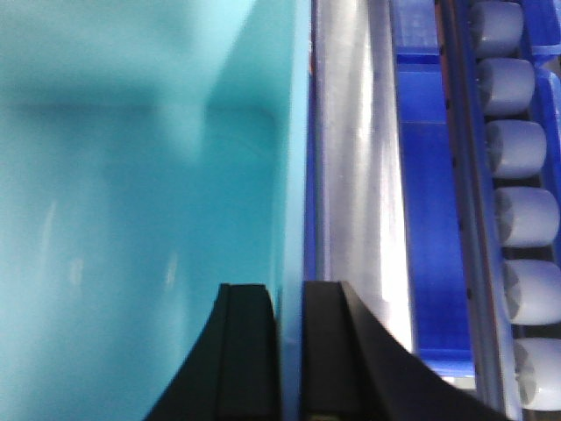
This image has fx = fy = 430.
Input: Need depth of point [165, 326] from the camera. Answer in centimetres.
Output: About 19 cm from the camera.
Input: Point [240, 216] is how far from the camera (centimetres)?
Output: It's 20 cm away.
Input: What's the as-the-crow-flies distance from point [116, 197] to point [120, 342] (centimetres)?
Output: I get 6 cm.
